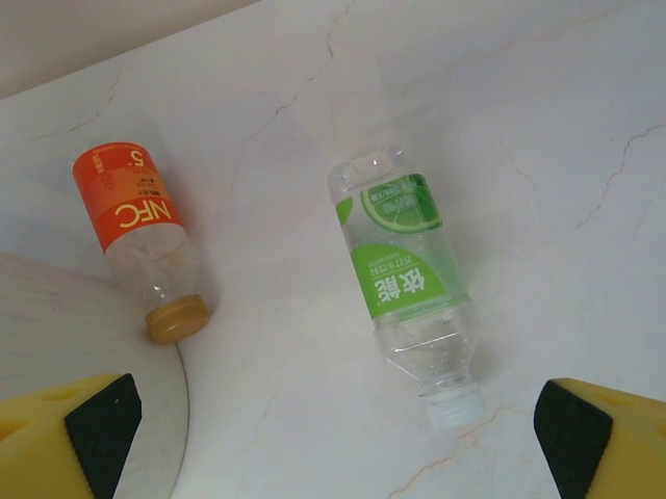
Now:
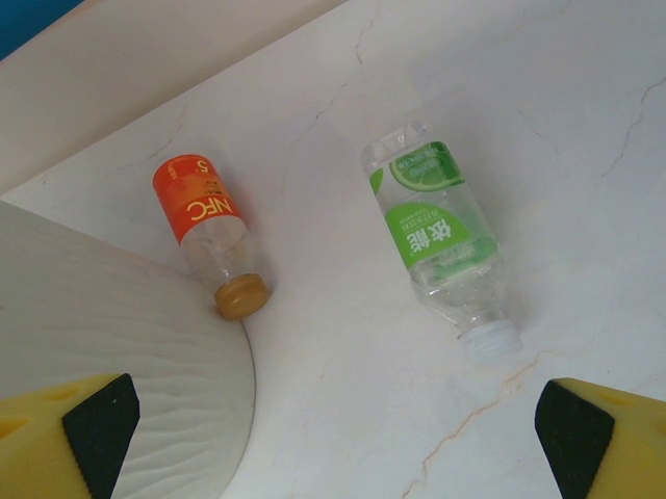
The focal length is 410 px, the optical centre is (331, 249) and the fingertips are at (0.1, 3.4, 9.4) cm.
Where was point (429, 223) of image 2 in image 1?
[401, 271]
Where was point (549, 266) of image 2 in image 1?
[517, 318]
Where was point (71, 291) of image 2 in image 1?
out of view
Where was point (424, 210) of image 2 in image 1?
[396, 254]
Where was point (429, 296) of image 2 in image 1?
[394, 353]
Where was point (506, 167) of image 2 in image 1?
[481, 204]
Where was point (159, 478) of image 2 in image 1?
out of view
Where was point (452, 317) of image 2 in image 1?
[416, 375]
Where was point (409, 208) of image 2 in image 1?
[380, 249]
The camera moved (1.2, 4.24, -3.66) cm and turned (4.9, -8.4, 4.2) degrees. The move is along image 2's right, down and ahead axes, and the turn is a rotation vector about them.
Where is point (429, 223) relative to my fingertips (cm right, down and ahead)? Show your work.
In image 1: (401, 271)
Lens distortion: small
With the camera's turn undone = (401, 271) rotated by (-4.9, 8.4, -4.2) degrees = (469, 300)
Shift in y = 300 - 223 = 77 px
Pixels from centre = 300 - 249 = 51 px
Depth = (focal length · move down - pixels from centre · move ahead) / shift = (410 · 4.24 - 51 · (-3.66)) / 77 = (1738.4 - (-186.66)) / 77 = 1925.06 / 77 = 25.0 cm
Right of the camera = (x - centre x) · depth / focal length = (429 - 331) · 25.0 / 410 = 6.0 cm
Down from the camera = (y - centre y) · depth / focal length = (223 - 249) · 25.0 / 410 = -1.6 cm
From the fingertips = (right, down, depth) - fingertips = (6.0, -1.6, 25.0) - (0.1, 3.4, 9.4) = (5.9, -5.0, 15.6) cm
Between the fingers? no
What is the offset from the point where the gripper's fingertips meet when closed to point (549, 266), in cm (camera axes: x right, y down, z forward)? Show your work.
In image 1: (517, 318)
Lens distortion: small
With the camera's turn undone = (517, 318) rotated by (-4.9, 8.4, -4.2) degrees = (606, 345)
Shift in y = 345 - 266 = 79 px
Pixels from centre = 345 - 249 = 96 px
Depth = (focal length · move down - pixels from centre · move ahead) / shift = (410 · 4.24 - 96 · (-3.66)) / 79 = (1738.4 - (-351.36)) / 79 = 2089.76 / 79 = 26.5 cm
Right of the camera ≈ 14.3 cm
Down from the camera ≈ 1.1 cm
From the fingertips = (right, down, depth) - fingertips = (14.3, 1.1, 26.5) - (0.1, 3.4, 9.4) = (14.2, -2.3, 17.1) cm
Between the fingers? no
